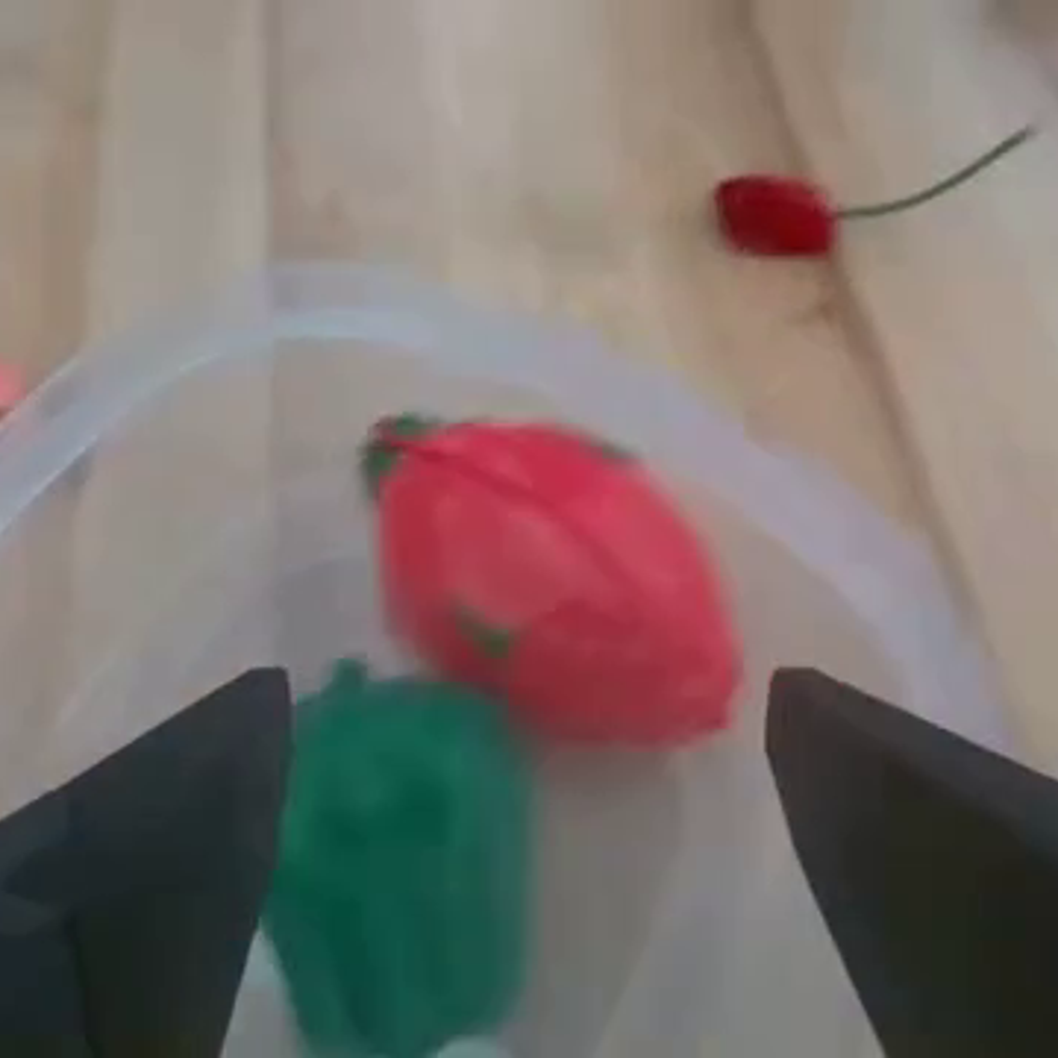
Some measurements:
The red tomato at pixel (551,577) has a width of 0.05m.
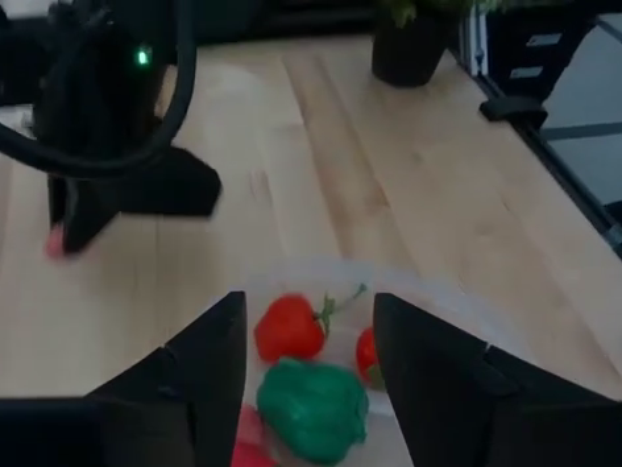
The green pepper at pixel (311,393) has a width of 0.05m.
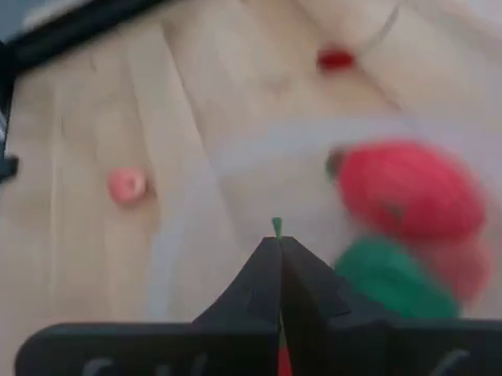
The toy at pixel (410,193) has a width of 0.04m.
